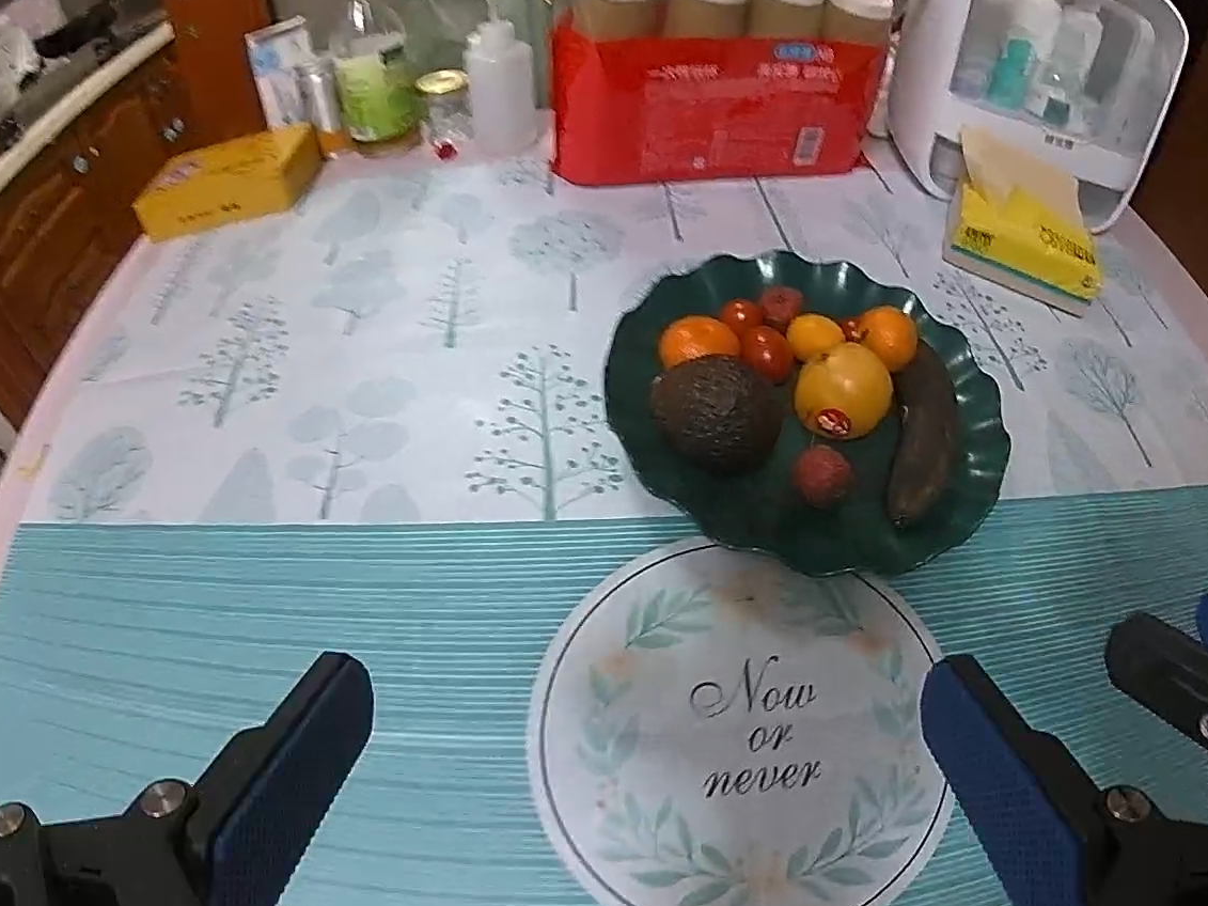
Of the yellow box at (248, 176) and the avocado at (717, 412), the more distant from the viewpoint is the yellow box.
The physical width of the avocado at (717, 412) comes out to 6.7 cm.
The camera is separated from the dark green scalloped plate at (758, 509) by 33.8 cm.
